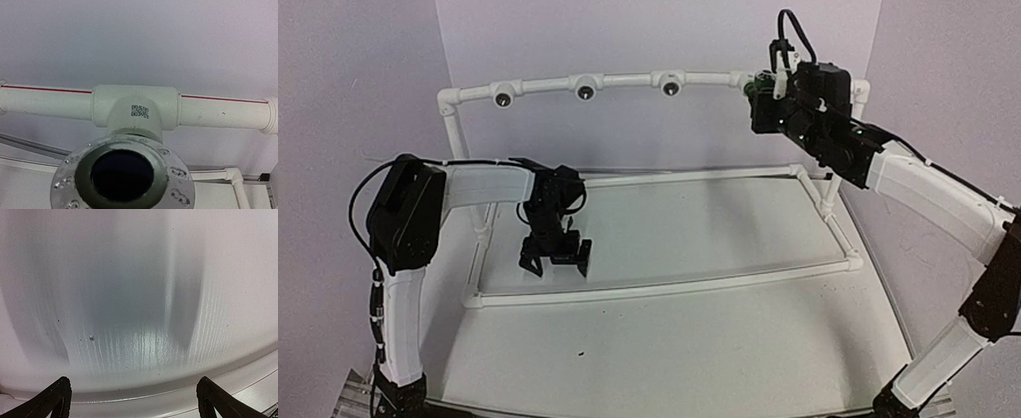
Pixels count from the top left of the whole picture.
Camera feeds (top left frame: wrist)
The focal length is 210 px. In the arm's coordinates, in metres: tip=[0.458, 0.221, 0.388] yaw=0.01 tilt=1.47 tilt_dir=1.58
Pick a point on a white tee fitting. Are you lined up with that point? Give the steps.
White tee fitting: at (135, 111)
Where the gripper would land if it went straight down: (129, 204)
Offset right in the picture ≈ 0.006 m
Offset up in the picture ≈ 0.058 m
Picture right, in the arm's axes = (cos(yaw), sin(yaw)) = (cos(0.01), sin(0.01)) = (1.000, 0.010)
Picture up, in the arm's axes = (-sin(yaw), cos(yaw)) = (-0.010, 1.000)
Move = offset right × picture right + offset up × picture up = 0.006 × (1.000, 0.010) + 0.058 × (-0.010, 1.000) = (0.005, 0.058) m
Target = tip + move = (0.458, 0.221) + (0.005, 0.058) = (0.463, 0.279) m
Length of the move = √(0.005² + 0.058²) = 0.058 m
Lined up (within 0.02 m)? 0.058 ≥ 0.02, so no
